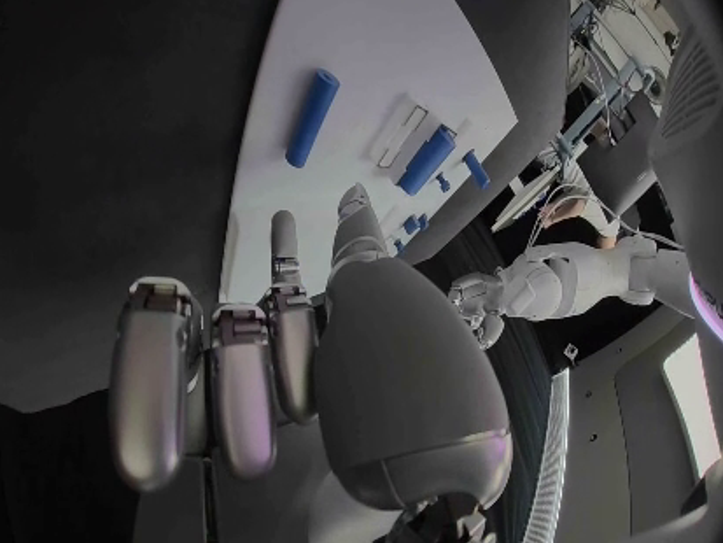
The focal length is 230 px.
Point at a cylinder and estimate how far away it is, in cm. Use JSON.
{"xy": [314, 118], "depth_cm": 11.9}
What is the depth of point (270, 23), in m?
0.083
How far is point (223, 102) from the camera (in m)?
0.103
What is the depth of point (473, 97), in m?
0.188
